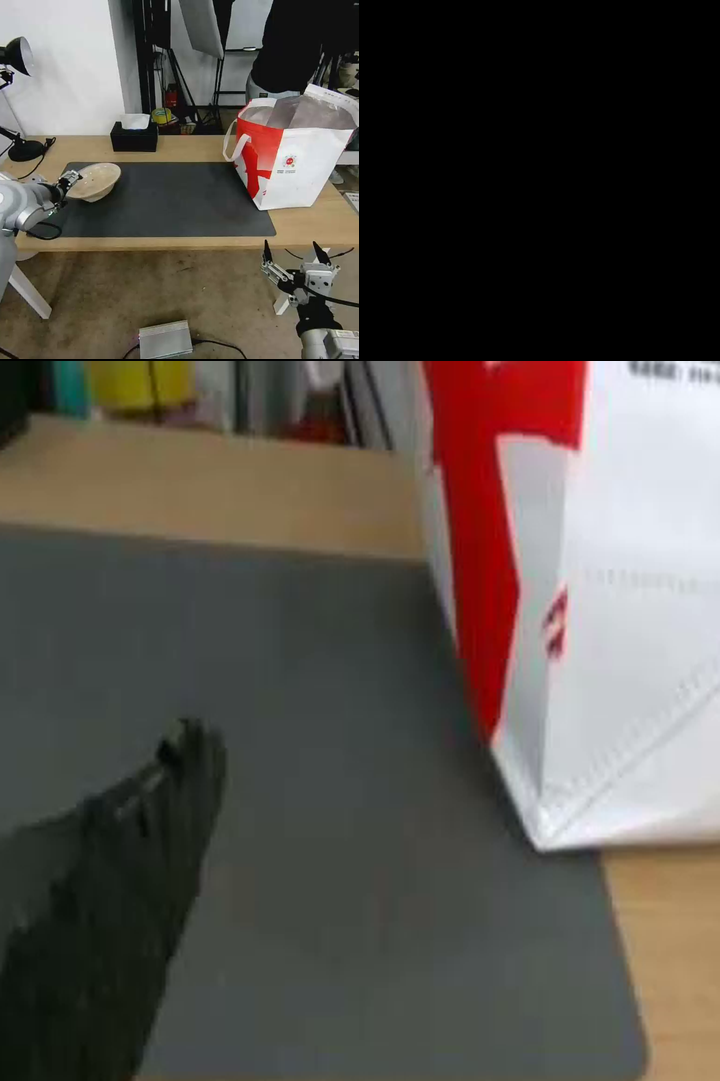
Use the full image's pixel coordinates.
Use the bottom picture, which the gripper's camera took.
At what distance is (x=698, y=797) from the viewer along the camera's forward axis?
0.388 m

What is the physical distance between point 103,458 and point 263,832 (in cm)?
45.3

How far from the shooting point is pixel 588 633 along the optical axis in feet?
1.212

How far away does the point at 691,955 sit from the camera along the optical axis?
363 mm

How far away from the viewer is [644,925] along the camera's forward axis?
37.7cm

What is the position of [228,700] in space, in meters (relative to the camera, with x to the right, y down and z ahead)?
(-0.067, -0.008, 0.499)

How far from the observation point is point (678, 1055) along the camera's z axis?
1.073ft

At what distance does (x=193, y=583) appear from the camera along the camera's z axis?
608 millimetres

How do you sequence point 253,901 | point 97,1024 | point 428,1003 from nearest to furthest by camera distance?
point 97,1024 → point 428,1003 → point 253,901

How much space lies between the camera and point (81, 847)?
10.0cm

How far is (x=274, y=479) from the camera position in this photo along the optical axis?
2.567 feet

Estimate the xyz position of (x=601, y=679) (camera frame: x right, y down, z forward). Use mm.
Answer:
(105, -13, 374)

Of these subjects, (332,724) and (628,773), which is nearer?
(628,773)

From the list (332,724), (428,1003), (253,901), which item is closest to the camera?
(428,1003)

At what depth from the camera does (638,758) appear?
38.3cm

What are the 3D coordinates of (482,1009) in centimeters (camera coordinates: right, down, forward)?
(4.9, 8.4, 34.3)

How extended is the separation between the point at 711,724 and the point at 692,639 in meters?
0.032

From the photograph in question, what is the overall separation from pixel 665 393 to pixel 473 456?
0.280ft

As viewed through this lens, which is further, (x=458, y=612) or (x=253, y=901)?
(x=458, y=612)

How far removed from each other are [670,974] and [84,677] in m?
0.329

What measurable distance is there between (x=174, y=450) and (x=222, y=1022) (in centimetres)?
55.2

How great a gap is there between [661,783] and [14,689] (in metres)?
0.332

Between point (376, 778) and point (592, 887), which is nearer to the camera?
point (592, 887)
